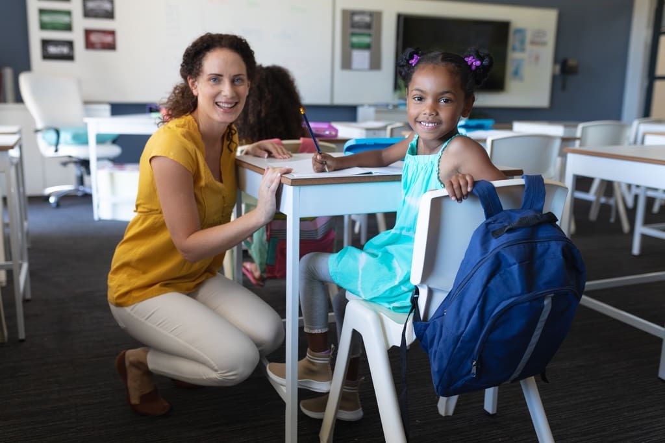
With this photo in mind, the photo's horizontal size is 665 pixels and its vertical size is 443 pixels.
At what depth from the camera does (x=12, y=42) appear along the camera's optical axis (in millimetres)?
5281

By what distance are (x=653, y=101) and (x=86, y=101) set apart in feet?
21.9

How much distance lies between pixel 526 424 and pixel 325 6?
513cm

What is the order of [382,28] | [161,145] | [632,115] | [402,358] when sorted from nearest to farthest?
1. [402,358]
2. [161,145]
3. [382,28]
4. [632,115]

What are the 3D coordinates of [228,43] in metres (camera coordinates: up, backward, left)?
(0.47, -1.59, 0.28)

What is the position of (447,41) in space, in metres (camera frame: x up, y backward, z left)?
(1.98, -6.58, -1.26)

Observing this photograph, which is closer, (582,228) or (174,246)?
(174,246)

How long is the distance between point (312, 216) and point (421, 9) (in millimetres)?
5596

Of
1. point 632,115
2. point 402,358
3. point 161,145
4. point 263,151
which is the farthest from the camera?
point 632,115

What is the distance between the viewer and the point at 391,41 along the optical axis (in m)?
6.34

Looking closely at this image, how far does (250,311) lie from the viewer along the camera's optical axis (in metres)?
1.70

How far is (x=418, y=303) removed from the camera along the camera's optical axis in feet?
3.97

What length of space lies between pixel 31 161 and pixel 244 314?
428 cm

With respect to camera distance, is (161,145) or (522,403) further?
(522,403)

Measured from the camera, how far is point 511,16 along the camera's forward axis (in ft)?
22.2

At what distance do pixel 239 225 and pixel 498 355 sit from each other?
26.6 inches

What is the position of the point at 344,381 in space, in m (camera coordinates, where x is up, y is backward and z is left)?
(-0.39, -1.45, -0.03)

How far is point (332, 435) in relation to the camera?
1.51 metres

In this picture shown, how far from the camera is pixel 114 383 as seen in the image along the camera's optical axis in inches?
75.0

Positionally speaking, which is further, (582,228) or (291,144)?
(582,228)

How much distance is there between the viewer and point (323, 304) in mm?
1532

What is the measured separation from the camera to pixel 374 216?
15.6 ft

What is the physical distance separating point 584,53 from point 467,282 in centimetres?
712
